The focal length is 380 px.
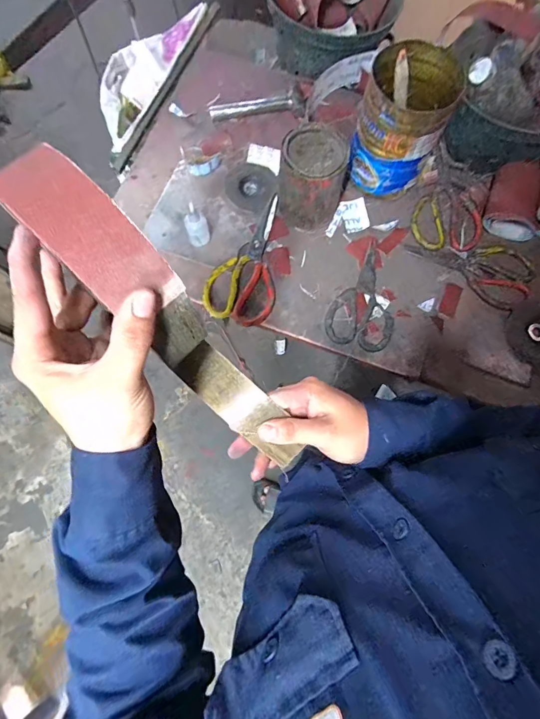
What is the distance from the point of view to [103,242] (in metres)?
0.21

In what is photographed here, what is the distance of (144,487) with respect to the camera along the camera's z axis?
0.862 ft

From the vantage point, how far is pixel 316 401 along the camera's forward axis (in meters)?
0.35

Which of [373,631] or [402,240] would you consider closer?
[373,631]

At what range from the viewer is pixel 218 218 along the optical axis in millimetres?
631

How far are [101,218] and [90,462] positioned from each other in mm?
148

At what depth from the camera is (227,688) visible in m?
0.26

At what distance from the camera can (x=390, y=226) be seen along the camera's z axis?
0.63 m

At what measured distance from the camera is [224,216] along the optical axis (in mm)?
632

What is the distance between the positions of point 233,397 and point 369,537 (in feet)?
0.52

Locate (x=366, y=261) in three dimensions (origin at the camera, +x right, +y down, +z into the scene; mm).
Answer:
(155, -157, 610)

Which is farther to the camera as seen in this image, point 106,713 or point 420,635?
point 106,713

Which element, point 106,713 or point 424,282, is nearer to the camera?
point 106,713

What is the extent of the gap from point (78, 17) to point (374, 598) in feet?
7.74

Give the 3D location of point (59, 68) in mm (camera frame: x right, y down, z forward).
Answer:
(-1031, -1424, 1865)

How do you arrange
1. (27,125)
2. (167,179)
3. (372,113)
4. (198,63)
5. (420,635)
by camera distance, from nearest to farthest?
(420,635) → (372,113) → (167,179) → (198,63) → (27,125)

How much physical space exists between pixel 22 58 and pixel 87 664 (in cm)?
263.1

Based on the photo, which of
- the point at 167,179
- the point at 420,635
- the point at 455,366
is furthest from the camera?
the point at 167,179

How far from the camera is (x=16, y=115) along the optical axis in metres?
1.94

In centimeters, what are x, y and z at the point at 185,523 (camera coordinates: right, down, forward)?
(-30.5, 59.6, 138.2)

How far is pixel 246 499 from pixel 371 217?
45.11 inches

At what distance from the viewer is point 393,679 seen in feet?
0.64

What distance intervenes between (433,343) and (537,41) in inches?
19.45
